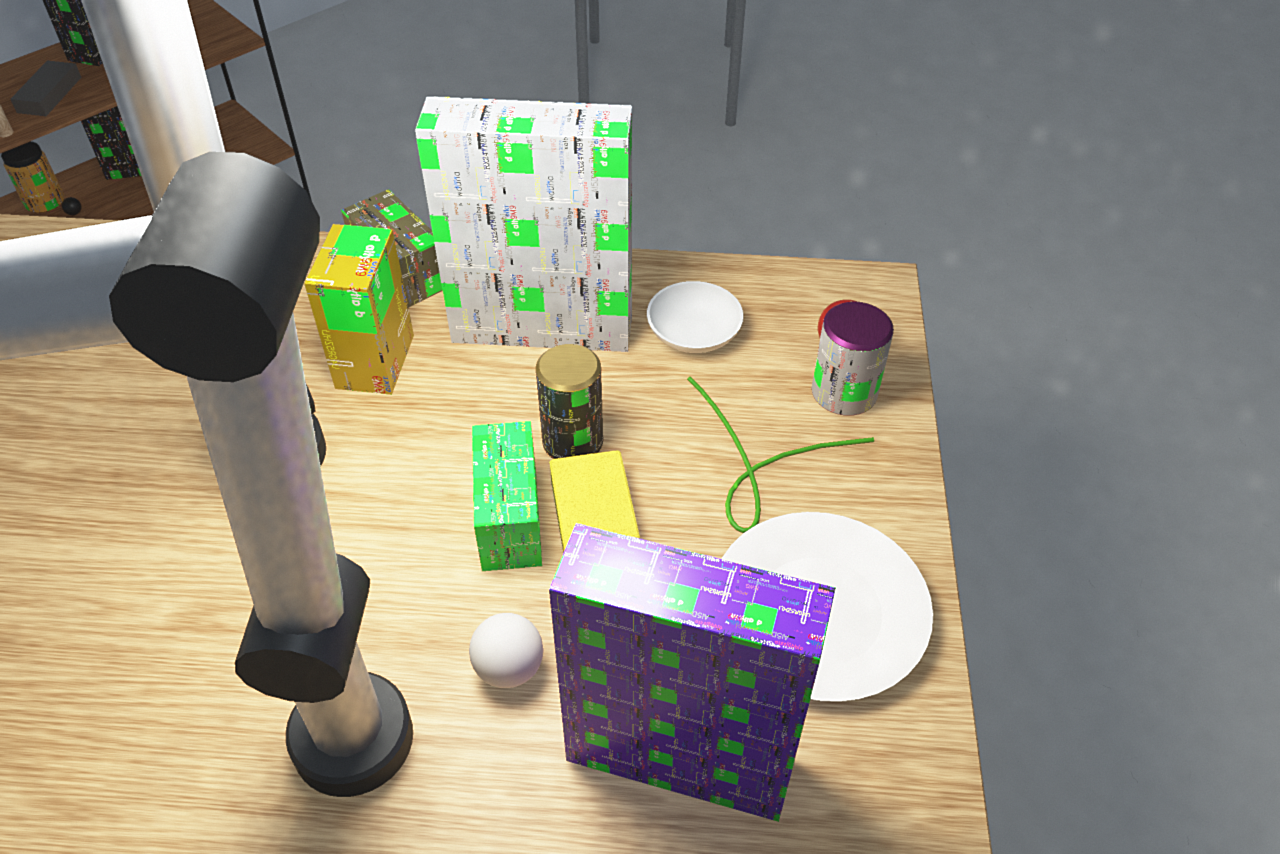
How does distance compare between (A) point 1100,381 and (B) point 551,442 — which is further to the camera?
(A) point 1100,381

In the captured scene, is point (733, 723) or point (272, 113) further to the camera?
point (272, 113)

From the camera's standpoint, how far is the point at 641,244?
261.8 centimetres

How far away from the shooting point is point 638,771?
0.958 m

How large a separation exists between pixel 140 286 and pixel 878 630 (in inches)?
29.72

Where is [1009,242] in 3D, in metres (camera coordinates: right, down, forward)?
(0.862, -0.430, 2.632)

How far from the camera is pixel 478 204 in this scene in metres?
1.163

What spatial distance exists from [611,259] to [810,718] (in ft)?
1.690

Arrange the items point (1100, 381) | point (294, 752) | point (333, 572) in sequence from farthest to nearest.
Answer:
point (1100, 381)
point (294, 752)
point (333, 572)

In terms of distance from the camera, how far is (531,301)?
126.1 centimetres

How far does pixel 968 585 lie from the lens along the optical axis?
2016 millimetres

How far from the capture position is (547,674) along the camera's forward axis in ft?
3.416

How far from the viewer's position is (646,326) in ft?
4.400

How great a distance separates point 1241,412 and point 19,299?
2305 millimetres

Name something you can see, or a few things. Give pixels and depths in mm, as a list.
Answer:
- can (851,357): 1178 mm

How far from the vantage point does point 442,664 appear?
104.7 centimetres

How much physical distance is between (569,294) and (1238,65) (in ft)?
8.863

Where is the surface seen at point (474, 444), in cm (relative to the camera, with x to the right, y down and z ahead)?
(-16.4, 1.7, 112.0)
